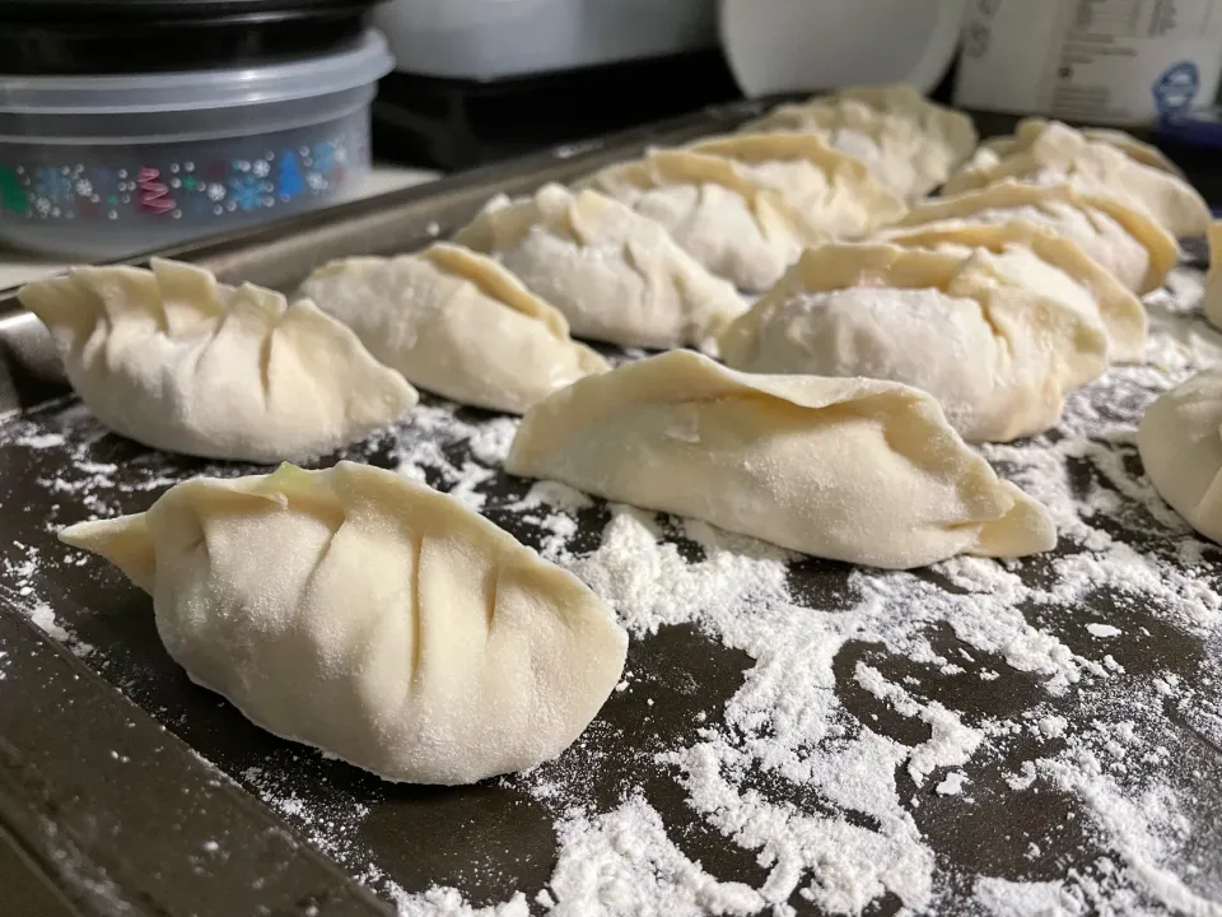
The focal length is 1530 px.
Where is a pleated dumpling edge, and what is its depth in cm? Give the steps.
Position in the image: (780, 461)
Endpoints: (528, 412), (1048, 515)
Span in the image = √((1048 - 528)² + (515 - 412)²) = 530 px
Physical span ≈ 8.8 cm
Depth = focal length · physical span / span in the image = 1530 · 8.8 / 530 = 25.4 cm
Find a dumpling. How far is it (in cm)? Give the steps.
Position in the image: (369, 619)
Endpoints: (64, 531), (606, 696)
Span in the image = √((606 - 64)² + (696 - 531)²) = 567 px
Physical span ≈ 8.0 cm
Depth = focal length · physical span / span in the image = 1530 · 8.0 / 567 = 21.6 cm
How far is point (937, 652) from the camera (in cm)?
23.7
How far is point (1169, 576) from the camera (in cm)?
25.5
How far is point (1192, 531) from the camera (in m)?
0.268
